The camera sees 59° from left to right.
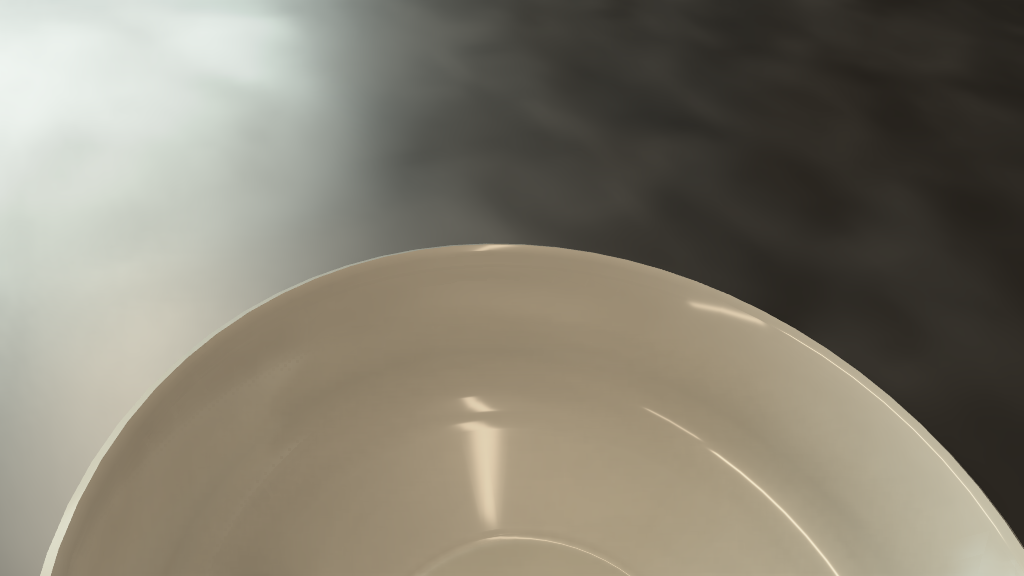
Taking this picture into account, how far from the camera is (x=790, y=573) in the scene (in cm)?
20.9

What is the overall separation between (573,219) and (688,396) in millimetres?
113

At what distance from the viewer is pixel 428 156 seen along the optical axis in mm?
336

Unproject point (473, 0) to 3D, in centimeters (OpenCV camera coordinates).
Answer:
(-1.9, -14.1, 44.0)

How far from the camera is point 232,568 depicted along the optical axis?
18.2cm

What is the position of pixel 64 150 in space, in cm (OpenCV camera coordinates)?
(-14.9, -4.6, 29.9)

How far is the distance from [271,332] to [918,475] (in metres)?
0.143

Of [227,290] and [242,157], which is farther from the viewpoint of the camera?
[242,157]

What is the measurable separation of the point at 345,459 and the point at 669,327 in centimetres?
8.5

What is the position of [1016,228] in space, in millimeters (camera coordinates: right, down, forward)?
(213, -25, 378)

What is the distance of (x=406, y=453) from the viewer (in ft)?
0.705

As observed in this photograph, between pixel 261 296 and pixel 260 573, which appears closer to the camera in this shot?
pixel 260 573

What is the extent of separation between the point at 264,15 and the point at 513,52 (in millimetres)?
110

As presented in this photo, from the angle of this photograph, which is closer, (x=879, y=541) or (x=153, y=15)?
(x=879, y=541)

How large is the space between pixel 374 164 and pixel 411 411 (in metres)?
0.133

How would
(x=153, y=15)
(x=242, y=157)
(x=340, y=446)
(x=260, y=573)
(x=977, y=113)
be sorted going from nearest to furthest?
(x=260, y=573) < (x=340, y=446) < (x=242, y=157) < (x=153, y=15) < (x=977, y=113)

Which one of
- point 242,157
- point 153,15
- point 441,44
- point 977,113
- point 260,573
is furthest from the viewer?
point 977,113

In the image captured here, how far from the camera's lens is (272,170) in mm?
312

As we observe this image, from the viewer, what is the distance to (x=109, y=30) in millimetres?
358

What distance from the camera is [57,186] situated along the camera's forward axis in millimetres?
285

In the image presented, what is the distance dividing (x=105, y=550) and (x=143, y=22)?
0.278m

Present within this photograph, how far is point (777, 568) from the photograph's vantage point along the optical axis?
21.0 centimetres

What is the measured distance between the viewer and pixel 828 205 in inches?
14.32
